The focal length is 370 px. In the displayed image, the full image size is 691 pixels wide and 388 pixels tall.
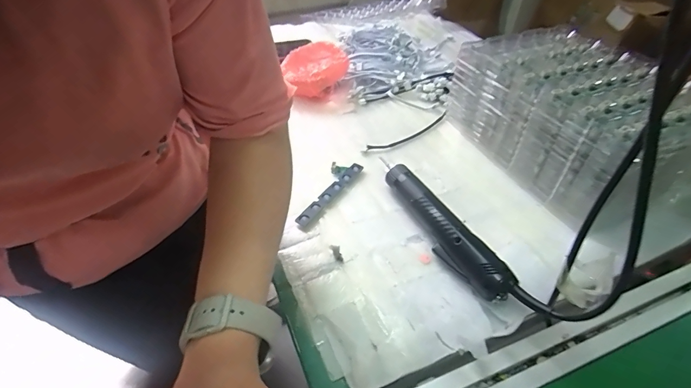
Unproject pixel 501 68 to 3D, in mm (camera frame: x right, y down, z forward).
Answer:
(210, -168, 498)

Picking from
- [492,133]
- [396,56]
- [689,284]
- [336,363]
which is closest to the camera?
[336,363]

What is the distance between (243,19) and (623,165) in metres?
0.261

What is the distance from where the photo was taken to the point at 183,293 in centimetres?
50.0

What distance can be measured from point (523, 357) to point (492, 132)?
0.306 metres

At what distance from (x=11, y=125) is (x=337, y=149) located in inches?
15.49

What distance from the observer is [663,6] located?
1.808 metres

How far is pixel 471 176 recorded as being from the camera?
50.8cm

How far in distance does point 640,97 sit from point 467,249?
11.48 inches

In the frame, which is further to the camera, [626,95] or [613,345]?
[626,95]

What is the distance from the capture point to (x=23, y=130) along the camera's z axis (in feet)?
0.619

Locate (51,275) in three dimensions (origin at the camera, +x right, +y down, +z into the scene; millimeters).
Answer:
(-287, 80, 367)

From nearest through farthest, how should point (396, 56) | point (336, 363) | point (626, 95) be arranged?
point (336, 363) → point (626, 95) → point (396, 56)

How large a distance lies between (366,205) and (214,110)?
0.755ft

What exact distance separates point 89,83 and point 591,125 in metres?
0.443

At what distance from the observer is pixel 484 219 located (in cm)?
45.0

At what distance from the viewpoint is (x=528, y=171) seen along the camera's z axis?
0.485m

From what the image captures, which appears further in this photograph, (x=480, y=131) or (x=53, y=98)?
(x=480, y=131)

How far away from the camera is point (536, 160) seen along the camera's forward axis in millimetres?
469

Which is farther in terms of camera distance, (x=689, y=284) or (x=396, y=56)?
(x=396, y=56)

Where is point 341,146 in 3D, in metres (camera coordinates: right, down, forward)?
(-0.006, -0.069, 0.547)

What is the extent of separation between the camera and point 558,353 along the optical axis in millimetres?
341

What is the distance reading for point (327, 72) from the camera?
0.616 meters
